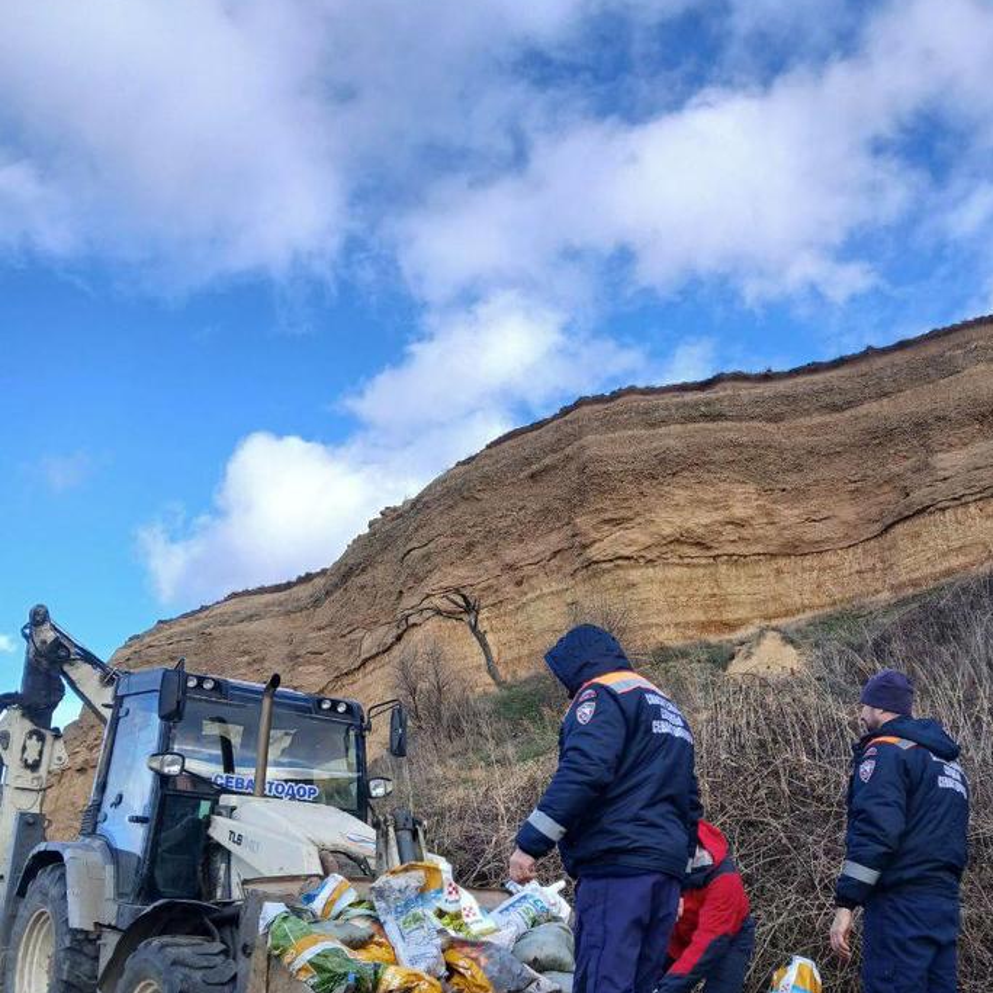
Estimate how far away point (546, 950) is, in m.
5.635
